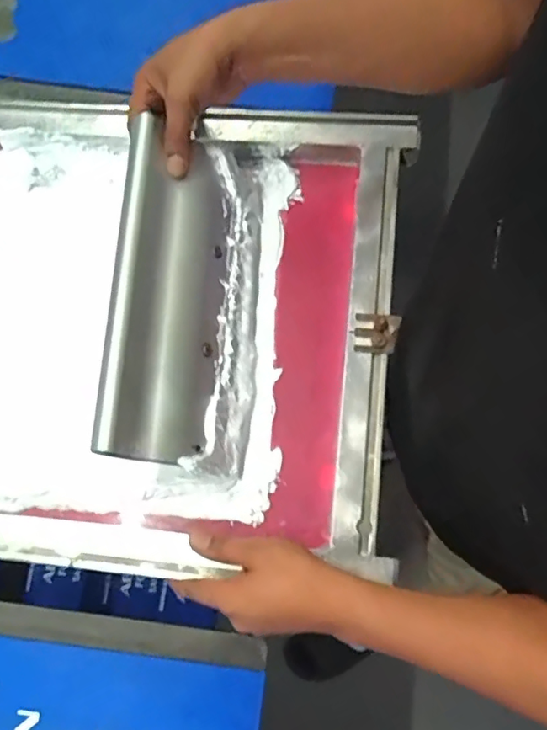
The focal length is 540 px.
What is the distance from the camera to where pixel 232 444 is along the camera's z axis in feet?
1.600

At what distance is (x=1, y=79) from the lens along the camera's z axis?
0.767 meters

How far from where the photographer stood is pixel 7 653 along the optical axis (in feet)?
1.700

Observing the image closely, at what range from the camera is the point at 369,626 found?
374 mm

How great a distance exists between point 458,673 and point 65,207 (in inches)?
23.11

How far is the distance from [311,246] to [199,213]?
0.126 m

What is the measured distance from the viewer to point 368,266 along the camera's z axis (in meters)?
0.540

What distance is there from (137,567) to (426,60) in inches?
19.15

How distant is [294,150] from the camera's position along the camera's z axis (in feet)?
1.970

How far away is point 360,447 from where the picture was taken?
48.0 cm

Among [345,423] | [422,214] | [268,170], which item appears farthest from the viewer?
[422,214]

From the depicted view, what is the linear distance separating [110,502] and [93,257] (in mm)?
278

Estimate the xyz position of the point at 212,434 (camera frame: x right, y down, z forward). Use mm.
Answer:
(-54, 64, 470)

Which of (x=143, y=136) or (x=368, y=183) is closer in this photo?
(x=143, y=136)

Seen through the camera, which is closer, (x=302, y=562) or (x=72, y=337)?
(x=302, y=562)

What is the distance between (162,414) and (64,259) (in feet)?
0.861

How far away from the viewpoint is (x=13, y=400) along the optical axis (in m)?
0.551

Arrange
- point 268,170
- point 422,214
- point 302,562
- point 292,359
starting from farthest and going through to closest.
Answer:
point 422,214 → point 268,170 → point 292,359 → point 302,562

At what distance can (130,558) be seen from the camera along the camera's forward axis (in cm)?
45.4

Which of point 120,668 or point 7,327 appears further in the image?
point 7,327

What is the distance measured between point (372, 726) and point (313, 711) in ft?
0.541

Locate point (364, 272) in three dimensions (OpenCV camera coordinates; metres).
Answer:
(0.087, -0.084, 0.538)

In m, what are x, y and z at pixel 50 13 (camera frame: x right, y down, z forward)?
(-0.301, -0.463, 0.800)
